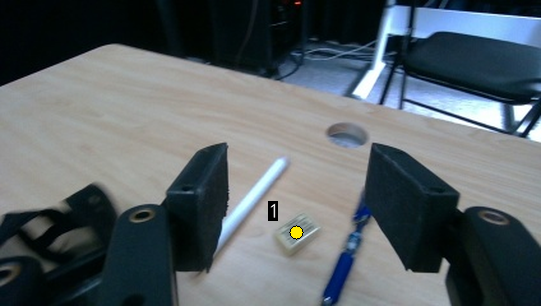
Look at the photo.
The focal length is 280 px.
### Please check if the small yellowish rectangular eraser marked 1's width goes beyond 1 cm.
Yes

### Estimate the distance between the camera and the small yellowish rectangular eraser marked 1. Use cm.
22.7 cm

